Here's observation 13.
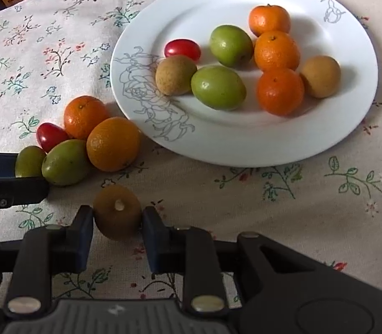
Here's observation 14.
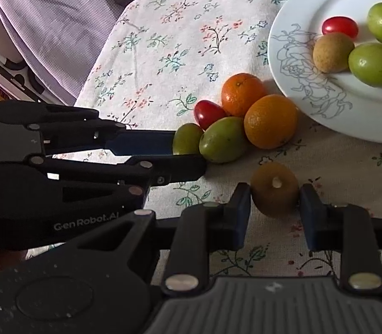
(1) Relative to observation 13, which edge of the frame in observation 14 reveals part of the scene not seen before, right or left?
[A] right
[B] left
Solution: B
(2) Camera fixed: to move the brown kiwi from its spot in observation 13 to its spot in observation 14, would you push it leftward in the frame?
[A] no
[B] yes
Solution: A
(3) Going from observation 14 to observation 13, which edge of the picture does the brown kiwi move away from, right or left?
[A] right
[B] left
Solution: A
